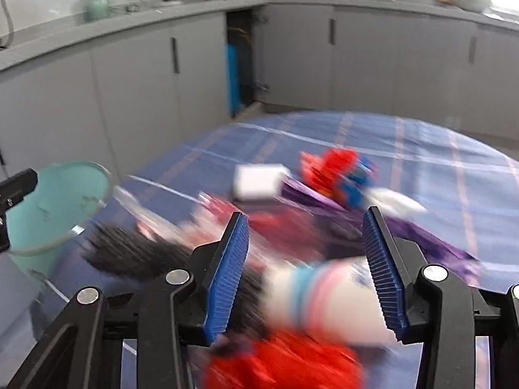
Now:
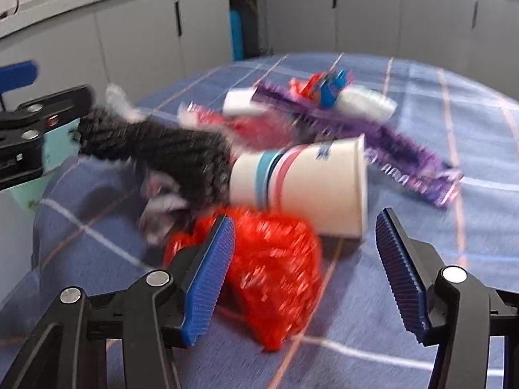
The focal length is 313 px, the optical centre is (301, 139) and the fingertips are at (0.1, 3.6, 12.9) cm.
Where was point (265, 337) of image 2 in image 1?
out of view
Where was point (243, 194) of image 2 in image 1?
[278, 316]
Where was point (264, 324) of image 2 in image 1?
out of view
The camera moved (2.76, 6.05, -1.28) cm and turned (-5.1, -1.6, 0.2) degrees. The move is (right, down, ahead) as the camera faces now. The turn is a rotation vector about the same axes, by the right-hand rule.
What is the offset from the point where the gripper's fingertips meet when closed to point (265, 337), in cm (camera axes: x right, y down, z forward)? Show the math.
In image 1: out of view, so can't triangulate
Depth by eye ≈ 13.3 cm
Right of the camera ≈ -1.8 cm
Down from the camera ≈ 10.0 cm
From the fingertips = (right, down, depth) − fingertips = (-1.8, 10.0, 13.3) − (0.1, 3.6, 12.9) = (-1.9, 6.4, 0.4) cm
Would the fingertips close on that exact spot? no
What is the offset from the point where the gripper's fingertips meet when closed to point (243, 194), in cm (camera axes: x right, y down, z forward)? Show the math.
In image 1: (278, 316)
Lens distortion: too large to triangulate
Depth by eye ≈ 19.3 cm
Right of the camera ≈ -3.7 cm
Down from the camera ≈ 3.5 cm
From the fingertips = (right, down, depth) − fingertips = (-3.7, 3.5, 19.3) − (0.1, 3.6, 12.9) = (-3.8, -0.1, 6.4) cm
Would the fingertips close on that exact spot? no
